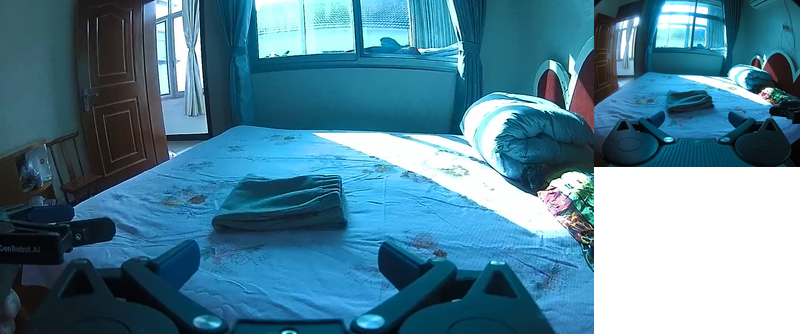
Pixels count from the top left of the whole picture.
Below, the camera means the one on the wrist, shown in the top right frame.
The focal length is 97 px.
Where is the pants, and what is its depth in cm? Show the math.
Location: (688, 101)
Opposite edges: (666, 102), (711, 96)
Apparent size = sqrt((711 - 666)**2 + (102 - 96)**2) = 45 px
Real size ~ 28.9 cm
Depth = focal length * real size / apparent size = 97 * 28.9 / 45 = 62.3 cm
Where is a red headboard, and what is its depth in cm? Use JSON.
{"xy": [778, 67], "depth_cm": 99.0}
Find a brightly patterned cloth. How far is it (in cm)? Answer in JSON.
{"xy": [774, 94], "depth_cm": 77.1}
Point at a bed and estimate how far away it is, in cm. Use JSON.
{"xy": [632, 102], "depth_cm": 55.6}
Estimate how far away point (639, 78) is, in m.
1.085
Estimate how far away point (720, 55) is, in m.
2.038
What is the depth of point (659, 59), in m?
1.817
